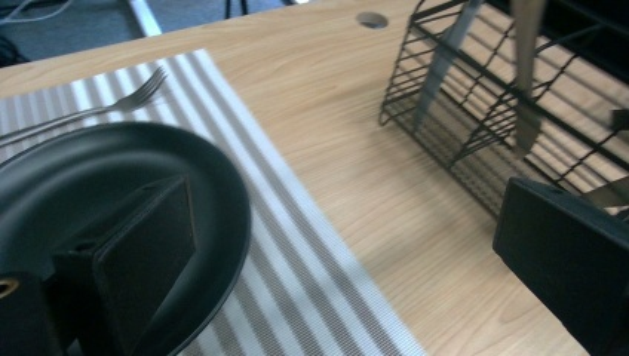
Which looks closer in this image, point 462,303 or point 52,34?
point 462,303

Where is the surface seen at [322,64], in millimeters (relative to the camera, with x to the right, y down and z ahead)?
(10, -145, 409)

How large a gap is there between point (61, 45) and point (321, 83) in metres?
1.542

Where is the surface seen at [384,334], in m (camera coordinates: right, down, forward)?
(0.050, 0.111, 0.229)

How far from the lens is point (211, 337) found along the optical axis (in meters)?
0.218

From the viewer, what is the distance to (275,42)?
0.428 m

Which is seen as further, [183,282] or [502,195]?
[502,195]

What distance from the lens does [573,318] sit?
0.221ft

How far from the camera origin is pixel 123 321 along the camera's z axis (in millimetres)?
61

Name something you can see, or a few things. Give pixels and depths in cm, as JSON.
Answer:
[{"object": "fork", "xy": [140, 97], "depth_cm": 33.8}, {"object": "striped mat", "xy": [297, 282], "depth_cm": 24.5}, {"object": "black plate", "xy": [112, 184], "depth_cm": 26.9}]

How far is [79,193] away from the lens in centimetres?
25.9

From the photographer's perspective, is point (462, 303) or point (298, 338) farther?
point (462, 303)

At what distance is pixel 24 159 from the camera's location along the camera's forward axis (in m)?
0.248

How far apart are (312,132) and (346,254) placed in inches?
5.37

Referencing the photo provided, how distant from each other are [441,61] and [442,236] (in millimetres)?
148

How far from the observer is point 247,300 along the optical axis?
0.234 meters

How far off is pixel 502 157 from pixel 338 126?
0.173 m

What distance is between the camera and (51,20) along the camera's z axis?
146.7 cm
